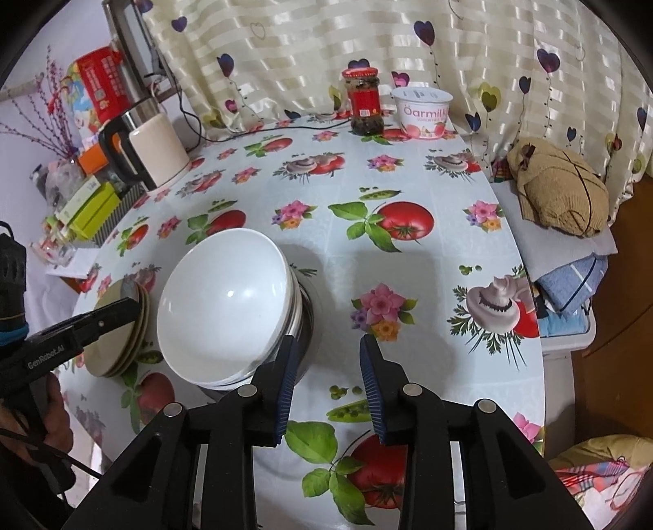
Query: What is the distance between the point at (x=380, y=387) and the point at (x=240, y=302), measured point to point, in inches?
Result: I'd say 5.5 in.
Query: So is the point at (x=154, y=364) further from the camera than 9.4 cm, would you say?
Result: yes
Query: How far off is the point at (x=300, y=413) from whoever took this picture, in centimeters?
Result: Close to 18.0 cm.
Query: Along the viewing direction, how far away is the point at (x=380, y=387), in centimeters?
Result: Around 8.2 cm.
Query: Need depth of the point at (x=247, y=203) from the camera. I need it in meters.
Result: Depth: 0.356 m.
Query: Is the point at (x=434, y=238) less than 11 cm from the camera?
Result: no
